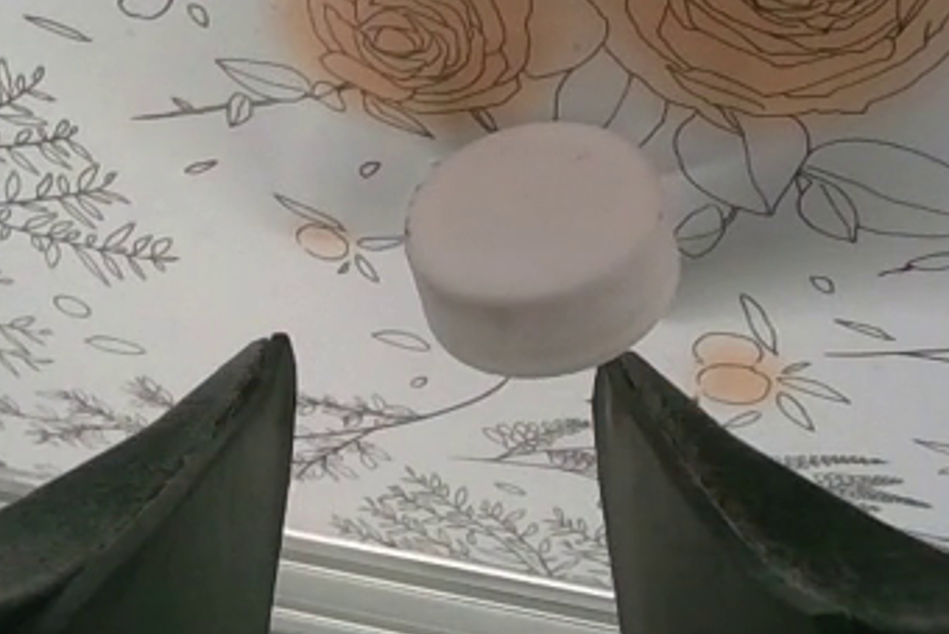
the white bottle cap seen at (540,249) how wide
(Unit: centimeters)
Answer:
Around 3.1 cm.
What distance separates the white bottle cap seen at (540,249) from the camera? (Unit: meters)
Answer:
Around 0.126 m.
